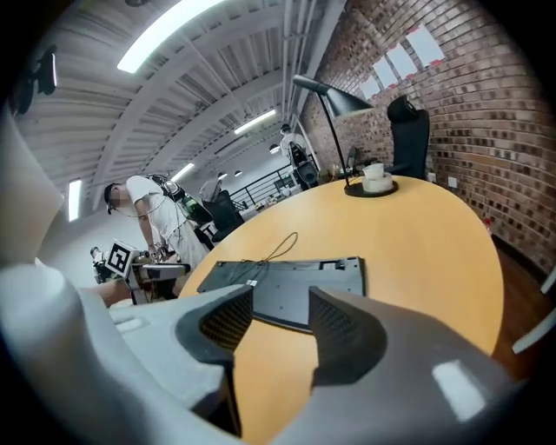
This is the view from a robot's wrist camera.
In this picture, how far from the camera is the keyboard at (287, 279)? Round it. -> 24 centimetres
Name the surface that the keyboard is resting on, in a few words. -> A light wood-coloured table
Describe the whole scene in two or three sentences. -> A gripper reaches over a rounded, light wood-coloured table where a dark keyboard lies upside down with its cable on top. A desk lamp and a white cup stand further back, near a black office chair and a brick wall with white papers on it. On the left, people are working in a large room with a white ceiling and strip lights.
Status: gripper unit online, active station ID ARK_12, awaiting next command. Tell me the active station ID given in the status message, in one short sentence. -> The active station ID is ARK_12.
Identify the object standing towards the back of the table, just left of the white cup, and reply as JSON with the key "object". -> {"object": "desk lamp"}
